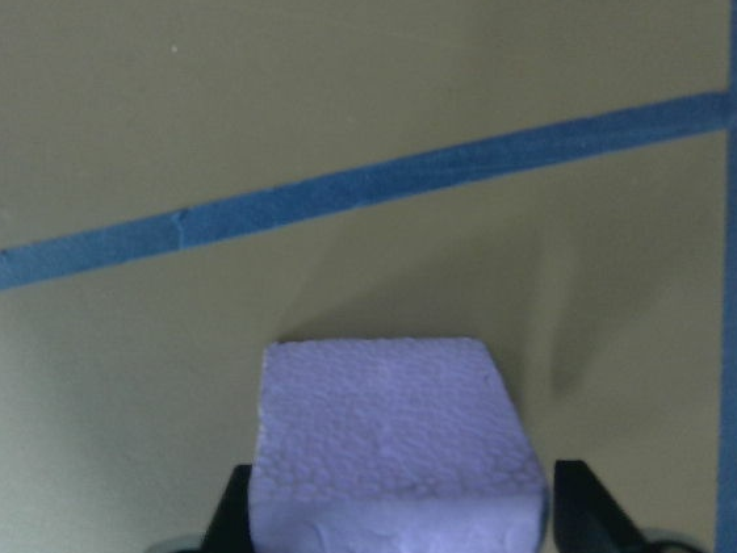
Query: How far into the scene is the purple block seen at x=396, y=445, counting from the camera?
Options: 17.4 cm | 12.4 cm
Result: 12.4 cm
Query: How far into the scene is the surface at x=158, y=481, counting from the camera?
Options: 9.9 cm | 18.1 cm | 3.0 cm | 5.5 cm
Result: 18.1 cm
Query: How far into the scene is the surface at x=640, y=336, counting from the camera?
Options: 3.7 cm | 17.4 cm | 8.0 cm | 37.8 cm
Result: 17.4 cm
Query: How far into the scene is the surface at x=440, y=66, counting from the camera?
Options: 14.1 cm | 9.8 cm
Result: 14.1 cm
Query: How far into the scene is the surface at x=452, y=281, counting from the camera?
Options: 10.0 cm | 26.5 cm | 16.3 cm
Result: 16.3 cm
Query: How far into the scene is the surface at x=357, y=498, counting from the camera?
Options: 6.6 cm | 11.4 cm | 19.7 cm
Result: 11.4 cm
